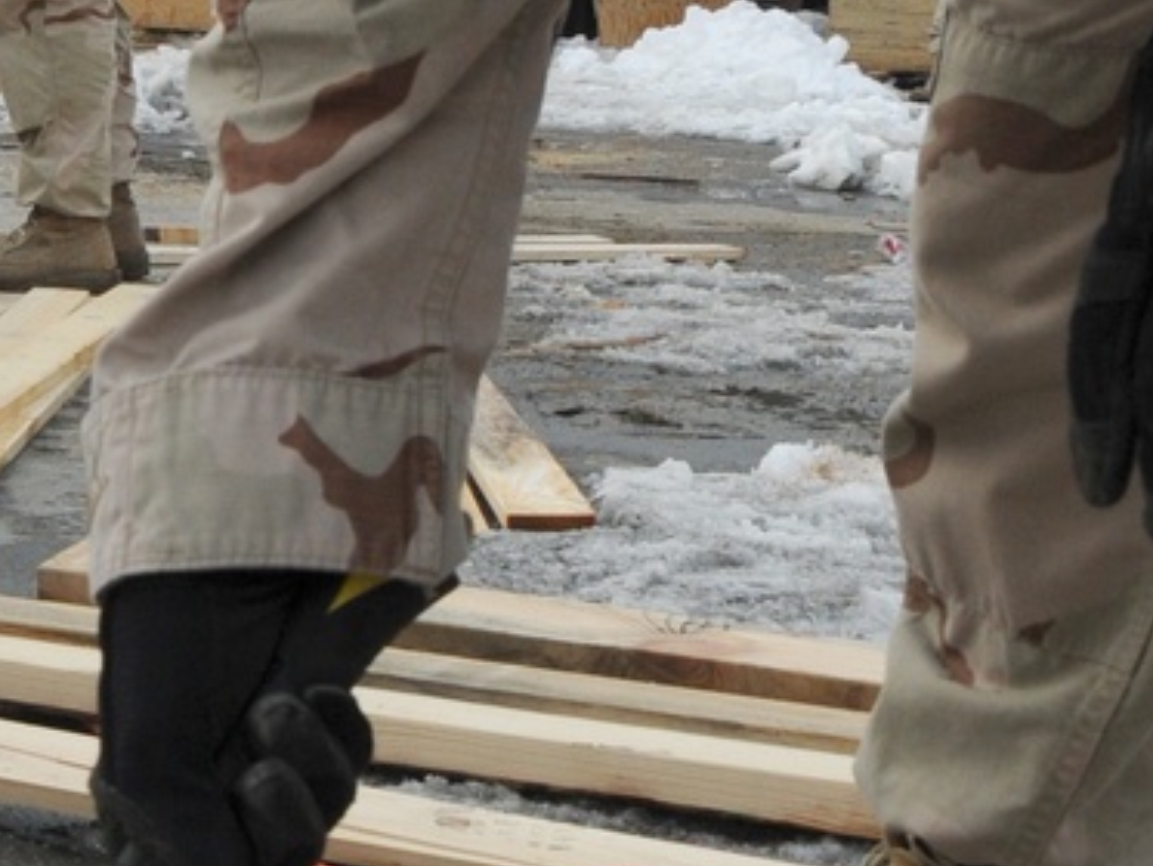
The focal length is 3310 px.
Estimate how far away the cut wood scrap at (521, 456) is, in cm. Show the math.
Edges: (480, 380), (590, 526)
Physical size ≈ 26.2 cm
Size in pixels = √((590 − 480)² + (526 − 380)²) = 183 px
Depth = focal length × physical size ÷ size in pixels = 3310 × 26.2 ÷ 183 = 473.9 cm
